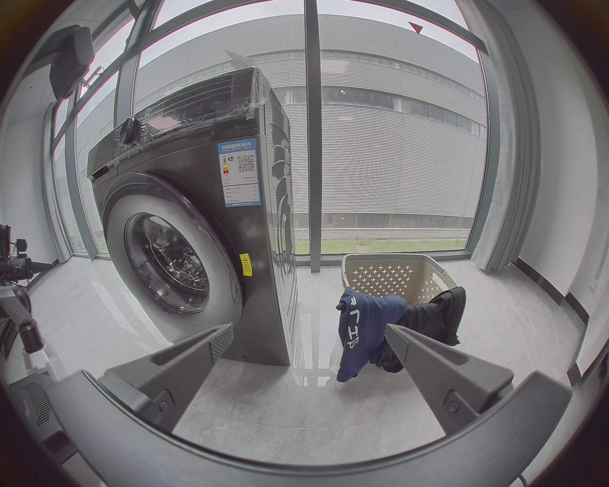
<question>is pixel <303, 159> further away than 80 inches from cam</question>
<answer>No.</answer>
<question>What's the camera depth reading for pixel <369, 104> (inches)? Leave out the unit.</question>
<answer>30.7</answer>
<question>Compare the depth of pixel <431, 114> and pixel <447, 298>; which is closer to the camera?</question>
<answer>pixel <447, 298></answer>
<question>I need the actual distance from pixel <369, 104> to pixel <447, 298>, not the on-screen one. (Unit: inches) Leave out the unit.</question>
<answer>42.7</answer>
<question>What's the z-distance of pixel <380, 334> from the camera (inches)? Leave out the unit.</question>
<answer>15.2</answer>
